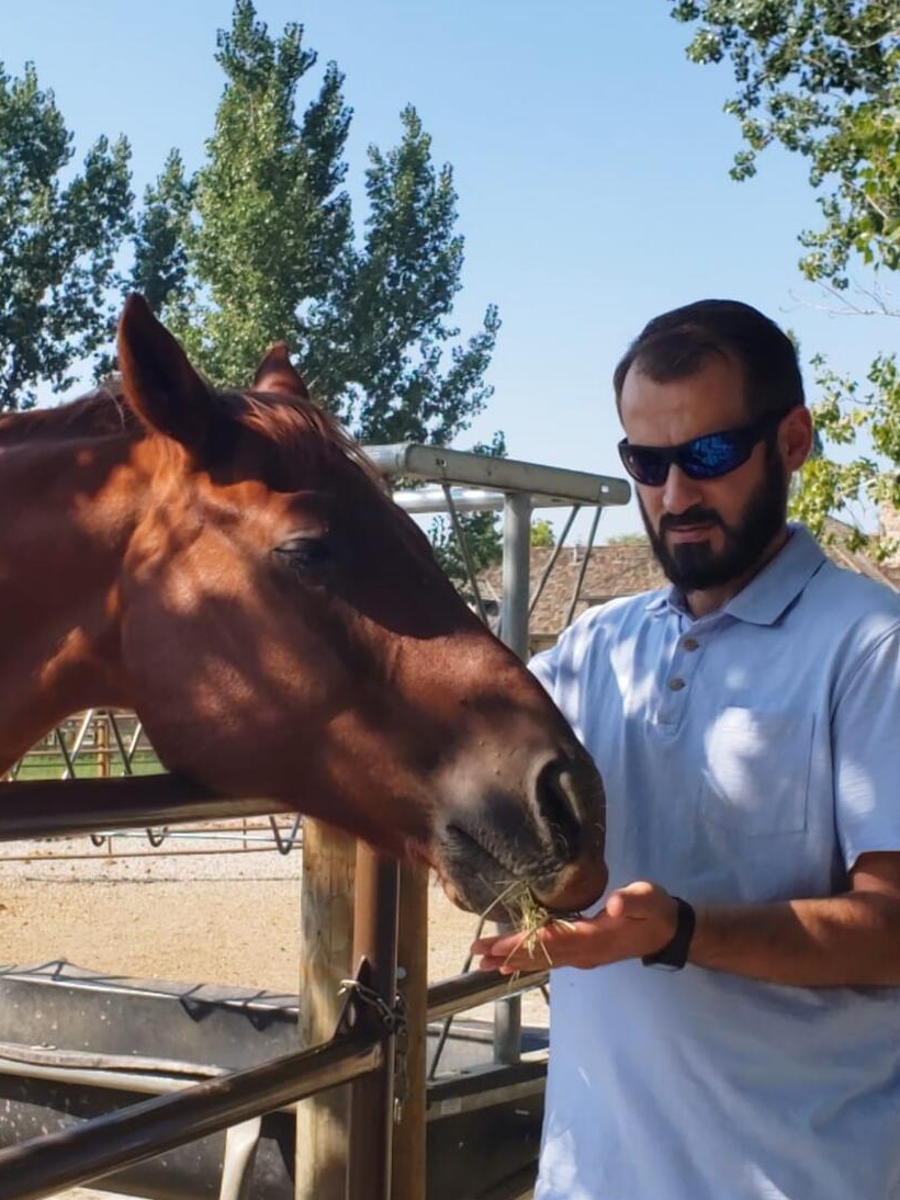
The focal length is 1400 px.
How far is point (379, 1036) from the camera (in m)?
2.14
